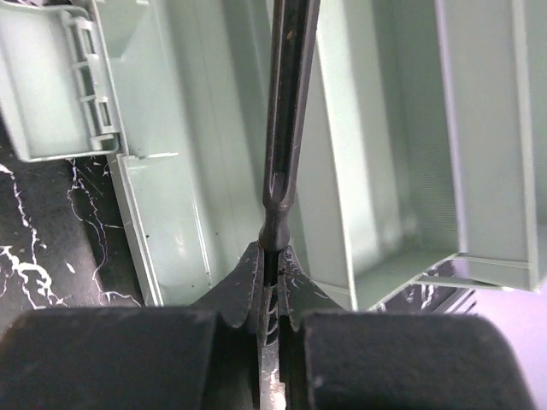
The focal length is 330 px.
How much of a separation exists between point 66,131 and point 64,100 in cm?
1.9

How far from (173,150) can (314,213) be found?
168 millimetres

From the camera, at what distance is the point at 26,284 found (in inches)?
10.50

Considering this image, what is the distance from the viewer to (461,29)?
0.745 feet

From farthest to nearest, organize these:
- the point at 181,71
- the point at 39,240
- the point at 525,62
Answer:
1. the point at 181,71
2. the point at 39,240
3. the point at 525,62

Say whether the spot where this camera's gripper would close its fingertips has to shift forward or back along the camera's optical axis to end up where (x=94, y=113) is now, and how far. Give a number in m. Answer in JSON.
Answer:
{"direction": "forward", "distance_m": 0.055}

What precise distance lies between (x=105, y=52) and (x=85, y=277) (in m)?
0.193

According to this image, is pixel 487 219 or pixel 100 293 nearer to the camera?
pixel 487 219

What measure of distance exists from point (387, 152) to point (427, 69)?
0.080 m

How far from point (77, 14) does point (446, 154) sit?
302 mm

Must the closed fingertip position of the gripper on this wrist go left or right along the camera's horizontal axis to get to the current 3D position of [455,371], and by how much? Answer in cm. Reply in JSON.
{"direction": "right", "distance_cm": 1.8}

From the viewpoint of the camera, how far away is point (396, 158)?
0.324 metres

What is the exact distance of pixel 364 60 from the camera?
292 mm

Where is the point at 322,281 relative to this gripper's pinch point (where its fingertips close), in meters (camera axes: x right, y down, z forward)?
(0.038, 0.036, 0.103)

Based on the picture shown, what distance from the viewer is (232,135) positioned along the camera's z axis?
371 millimetres

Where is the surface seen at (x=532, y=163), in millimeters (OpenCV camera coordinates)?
(167, -29, 214)

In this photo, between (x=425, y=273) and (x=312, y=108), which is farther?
(x=425, y=273)

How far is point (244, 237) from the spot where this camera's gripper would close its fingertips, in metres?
0.237

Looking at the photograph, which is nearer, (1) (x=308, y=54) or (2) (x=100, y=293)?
(1) (x=308, y=54)

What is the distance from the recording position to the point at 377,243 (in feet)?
1.031

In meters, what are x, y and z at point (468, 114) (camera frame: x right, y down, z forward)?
(0.139, -0.067, 0.236)

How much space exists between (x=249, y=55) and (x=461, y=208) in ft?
0.909

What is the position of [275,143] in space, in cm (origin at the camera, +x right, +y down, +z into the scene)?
(0.0, -1.9, 9.8)

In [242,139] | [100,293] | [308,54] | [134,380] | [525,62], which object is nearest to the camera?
[134,380]

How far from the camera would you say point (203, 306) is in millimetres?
80

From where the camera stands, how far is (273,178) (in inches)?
4.09

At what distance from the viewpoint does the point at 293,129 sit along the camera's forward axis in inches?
3.74
